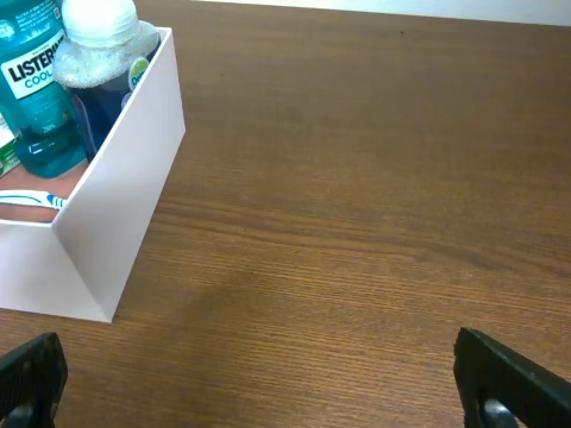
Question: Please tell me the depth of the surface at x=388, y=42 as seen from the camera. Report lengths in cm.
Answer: 49.2 cm

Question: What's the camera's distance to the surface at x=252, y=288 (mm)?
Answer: 247 mm

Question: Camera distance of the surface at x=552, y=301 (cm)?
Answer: 26.1 cm

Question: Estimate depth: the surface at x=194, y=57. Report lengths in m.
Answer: 0.438 m

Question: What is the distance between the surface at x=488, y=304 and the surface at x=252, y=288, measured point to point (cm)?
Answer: 14.9 cm

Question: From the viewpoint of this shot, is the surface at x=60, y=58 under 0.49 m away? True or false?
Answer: true

